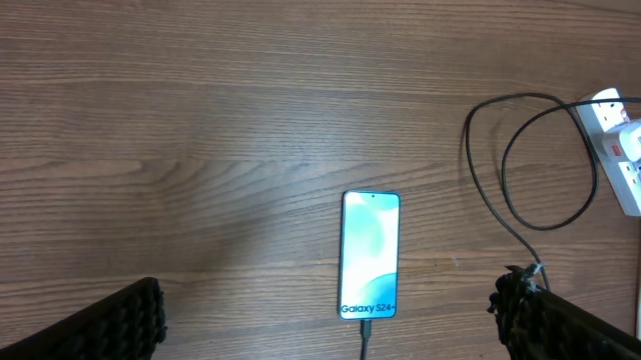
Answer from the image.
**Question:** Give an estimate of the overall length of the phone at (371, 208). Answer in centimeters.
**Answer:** around 15.6cm

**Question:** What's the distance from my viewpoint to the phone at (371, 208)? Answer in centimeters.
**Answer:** around 40.7cm

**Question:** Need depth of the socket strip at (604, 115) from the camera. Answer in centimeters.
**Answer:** around 47.9cm

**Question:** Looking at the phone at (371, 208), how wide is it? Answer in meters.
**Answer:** around 0.073m

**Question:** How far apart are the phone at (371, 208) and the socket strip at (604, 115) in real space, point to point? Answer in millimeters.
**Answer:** around 389mm

